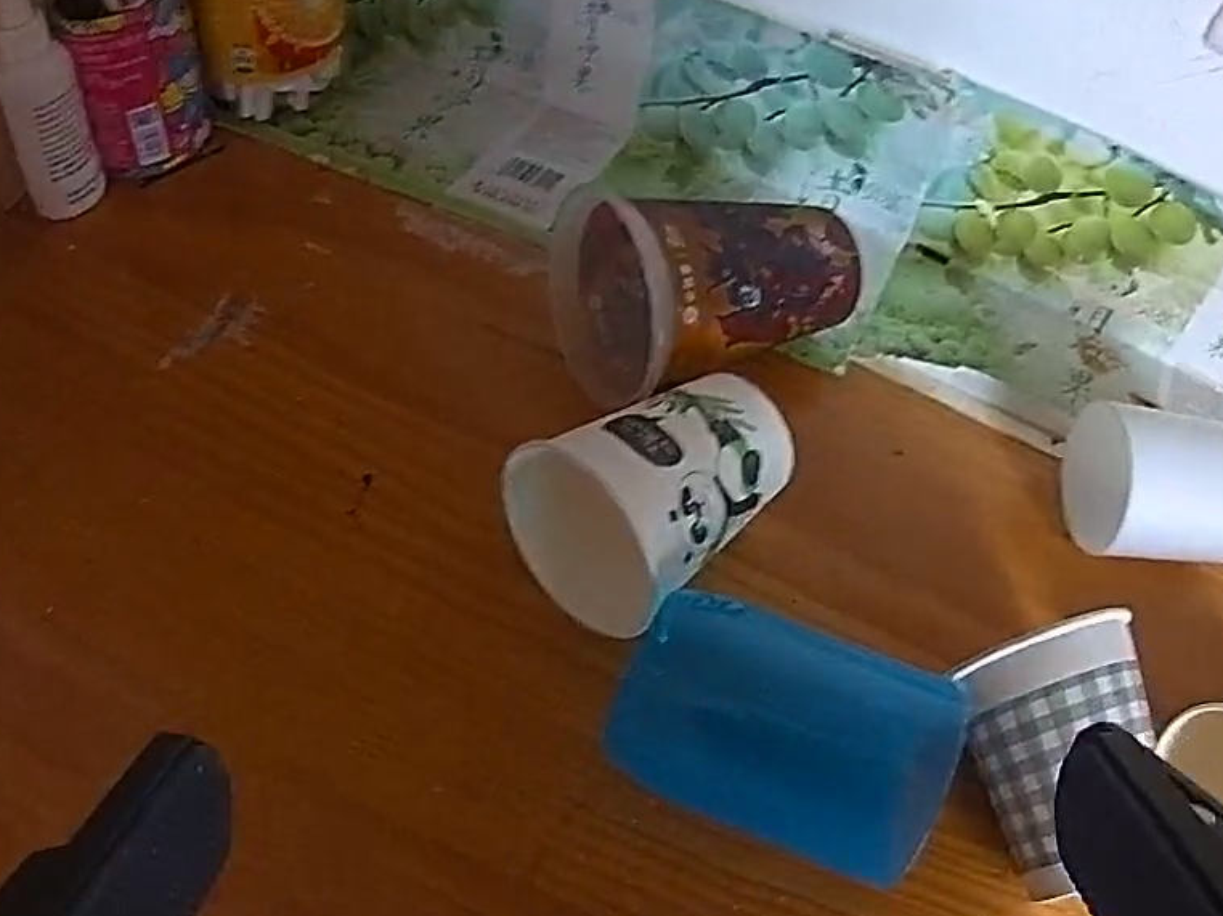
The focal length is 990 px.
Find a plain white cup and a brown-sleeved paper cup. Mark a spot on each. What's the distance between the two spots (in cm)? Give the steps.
Plain white cup: at (1153, 483), depth ≈ 35.0 cm
Brown-sleeved paper cup: at (662, 287), depth ≈ 34.7 cm
Difference in the image plane ≈ 20.6 cm
Depth difference = 35.0 − 34.7 = 0.3 cm
Distance = √(difference in the image plane² + depth difference²) = √(20.6² + 0.3²) = 20.6 cm
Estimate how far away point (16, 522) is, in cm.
33.8
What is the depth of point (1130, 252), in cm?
43.1
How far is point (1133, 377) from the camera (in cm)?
45.3
